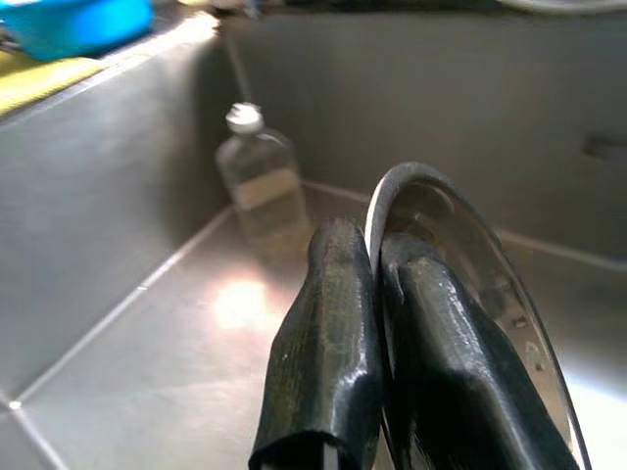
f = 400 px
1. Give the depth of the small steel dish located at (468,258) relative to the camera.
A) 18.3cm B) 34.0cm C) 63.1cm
A
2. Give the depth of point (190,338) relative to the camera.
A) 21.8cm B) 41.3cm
B
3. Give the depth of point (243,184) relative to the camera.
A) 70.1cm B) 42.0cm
B
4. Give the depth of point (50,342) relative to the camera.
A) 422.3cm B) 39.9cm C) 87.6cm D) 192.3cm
B
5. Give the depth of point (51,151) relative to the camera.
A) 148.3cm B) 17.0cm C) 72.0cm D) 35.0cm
D
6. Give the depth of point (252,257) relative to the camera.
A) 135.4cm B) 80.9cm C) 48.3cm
C
